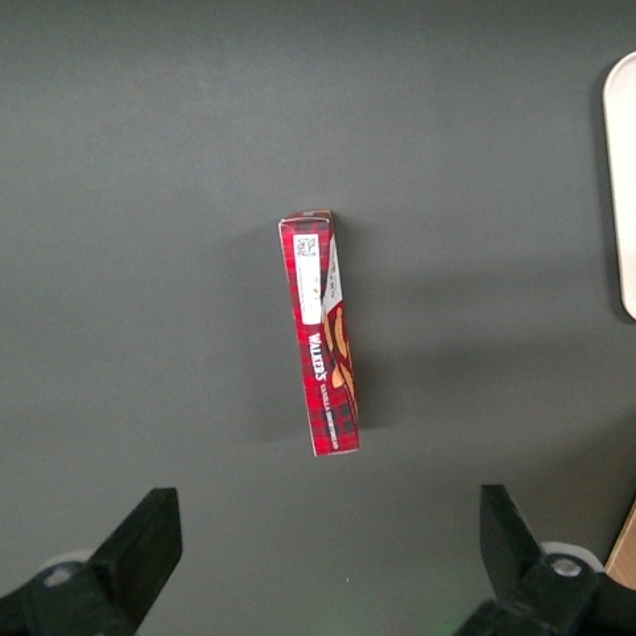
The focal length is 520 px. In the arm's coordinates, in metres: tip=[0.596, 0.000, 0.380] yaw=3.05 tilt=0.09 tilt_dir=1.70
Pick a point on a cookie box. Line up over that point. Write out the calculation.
Cookie box: pixel (321, 331)
Going straight down, the gripper lands at: (343, 284)
Offset right in the picture ≈ -0.017 m
Offset up in the picture ≈ -0.023 m
Picture right, in the arm's axes = (cos(yaw), sin(yaw)) = (cos(3.05), sin(3.05)) = (-0.996, 0.091)
Picture up, in the arm's axes = (-sin(yaw), cos(yaw)) = (-0.091, -0.996)
Move = offset right · picture right + offset up · picture up = -0.017 · (-0.996, 0.091) + (-0.023) · (-0.091, -0.996) = (0.019, 0.021) m
Target = tip + move = (0.596, 0.000) + (0.019, 0.021) = (0.615, 0.021) m
Distance to move = √(0.019² + 0.021²) = 0.028 m
Lined up to begin with (within 0.02 m)? 0.028 ≥ 0.02, so no
